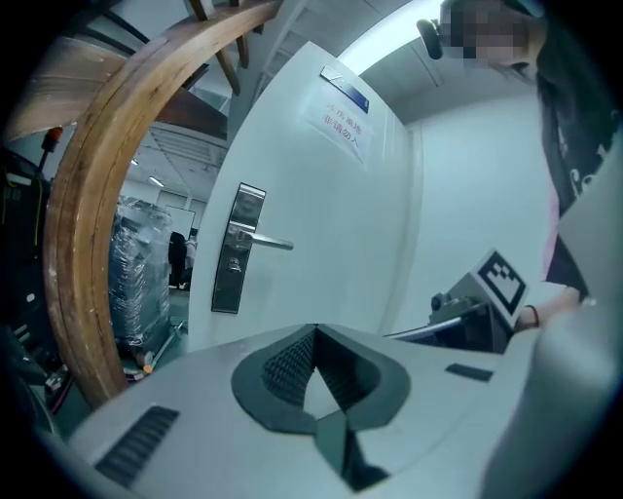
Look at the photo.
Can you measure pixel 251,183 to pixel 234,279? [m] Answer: 0.246
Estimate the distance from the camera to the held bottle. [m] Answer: No held bottle in this image.
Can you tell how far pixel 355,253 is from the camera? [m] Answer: 0.557
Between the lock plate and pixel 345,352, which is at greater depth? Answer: lock plate
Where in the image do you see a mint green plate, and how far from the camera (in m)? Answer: Mint green plate not visible.
